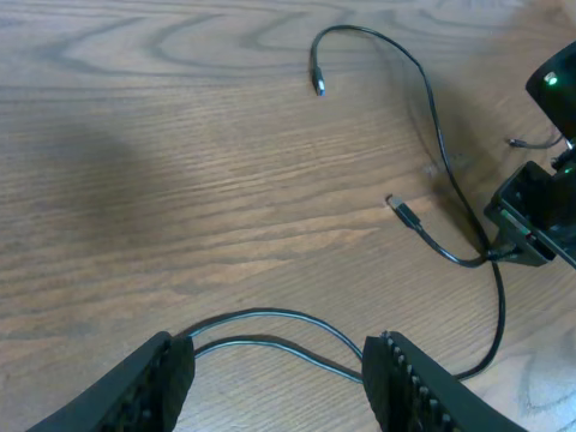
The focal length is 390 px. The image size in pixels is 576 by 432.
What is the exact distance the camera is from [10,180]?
0.289 meters

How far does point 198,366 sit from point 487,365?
281 millimetres

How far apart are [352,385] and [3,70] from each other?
0.395 m

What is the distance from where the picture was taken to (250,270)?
33.3cm

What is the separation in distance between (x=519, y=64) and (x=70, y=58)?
63.1 centimetres

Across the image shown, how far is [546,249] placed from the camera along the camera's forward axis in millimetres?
343

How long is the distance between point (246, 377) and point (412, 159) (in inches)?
11.82

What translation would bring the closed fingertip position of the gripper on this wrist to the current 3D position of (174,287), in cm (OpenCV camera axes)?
(-8.6, 2.2, 20.9)

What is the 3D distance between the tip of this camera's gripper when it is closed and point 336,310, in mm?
262

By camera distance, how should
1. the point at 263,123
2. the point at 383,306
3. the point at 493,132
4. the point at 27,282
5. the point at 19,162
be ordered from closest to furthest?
the point at 27,282
the point at 19,162
the point at 383,306
the point at 263,123
the point at 493,132

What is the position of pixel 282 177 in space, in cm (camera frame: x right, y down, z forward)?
(-0.6, -3.8, 38.0)

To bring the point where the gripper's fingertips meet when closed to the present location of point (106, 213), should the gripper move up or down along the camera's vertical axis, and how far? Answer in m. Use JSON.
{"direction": "up", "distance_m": 0.036}

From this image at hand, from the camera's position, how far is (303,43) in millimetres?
460

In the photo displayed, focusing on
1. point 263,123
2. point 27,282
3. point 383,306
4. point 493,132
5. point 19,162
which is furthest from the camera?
point 493,132

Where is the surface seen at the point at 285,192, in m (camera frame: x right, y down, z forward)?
(-0.003, -0.022, 0.374)

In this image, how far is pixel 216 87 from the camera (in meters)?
0.391

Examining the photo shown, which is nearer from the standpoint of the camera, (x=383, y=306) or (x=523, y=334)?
(x=383, y=306)

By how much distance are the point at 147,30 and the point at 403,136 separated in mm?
302

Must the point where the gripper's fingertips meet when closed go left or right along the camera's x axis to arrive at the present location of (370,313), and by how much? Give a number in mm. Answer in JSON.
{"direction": "right", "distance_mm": 78}

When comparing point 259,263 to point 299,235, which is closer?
point 259,263

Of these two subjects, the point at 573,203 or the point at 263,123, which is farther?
the point at 263,123

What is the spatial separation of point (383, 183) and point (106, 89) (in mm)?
288

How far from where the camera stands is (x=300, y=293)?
1.119ft

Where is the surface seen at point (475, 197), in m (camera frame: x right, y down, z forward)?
(0.223, -0.022, 0.466)

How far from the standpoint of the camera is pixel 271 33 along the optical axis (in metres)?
0.448

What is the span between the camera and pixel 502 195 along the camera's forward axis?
0.347 metres

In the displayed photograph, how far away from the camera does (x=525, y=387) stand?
1.284 ft
